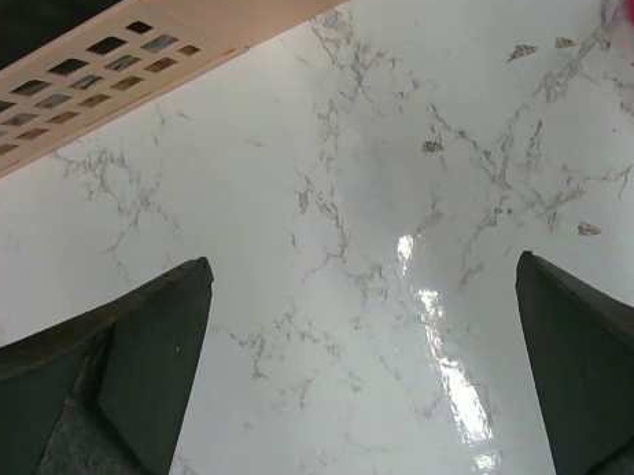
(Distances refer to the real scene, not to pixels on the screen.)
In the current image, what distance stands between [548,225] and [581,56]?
0.082m

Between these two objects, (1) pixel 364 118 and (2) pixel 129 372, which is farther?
(1) pixel 364 118

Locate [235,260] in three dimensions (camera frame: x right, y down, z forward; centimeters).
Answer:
(-4.4, 1.2, 30.0)

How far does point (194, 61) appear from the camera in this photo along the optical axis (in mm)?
278

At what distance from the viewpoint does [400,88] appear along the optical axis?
26.5 cm

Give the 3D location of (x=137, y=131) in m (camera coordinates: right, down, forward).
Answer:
(-0.100, -0.060, 0.308)

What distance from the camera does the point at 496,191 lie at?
0.846 feet

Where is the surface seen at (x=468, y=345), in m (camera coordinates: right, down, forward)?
(0.077, 0.055, 0.270)

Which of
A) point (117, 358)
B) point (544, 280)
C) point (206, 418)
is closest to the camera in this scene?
point (117, 358)

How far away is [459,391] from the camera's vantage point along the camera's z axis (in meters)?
0.274

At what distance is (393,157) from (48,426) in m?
0.216

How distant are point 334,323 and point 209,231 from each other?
0.279ft

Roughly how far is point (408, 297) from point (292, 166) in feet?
0.298

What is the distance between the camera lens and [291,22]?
270 mm

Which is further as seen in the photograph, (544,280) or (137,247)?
(137,247)

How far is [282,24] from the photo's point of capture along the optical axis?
0.267 metres

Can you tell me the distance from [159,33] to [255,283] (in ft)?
0.441

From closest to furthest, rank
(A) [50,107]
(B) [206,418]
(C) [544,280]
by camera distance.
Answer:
1. (C) [544,280]
2. (A) [50,107]
3. (B) [206,418]

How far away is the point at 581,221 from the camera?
9.78 inches

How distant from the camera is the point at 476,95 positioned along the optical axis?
25.5cm

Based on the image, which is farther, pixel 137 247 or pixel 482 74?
pixel 137 247

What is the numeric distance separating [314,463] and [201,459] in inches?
2.65

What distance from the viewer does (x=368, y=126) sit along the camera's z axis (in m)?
0.272
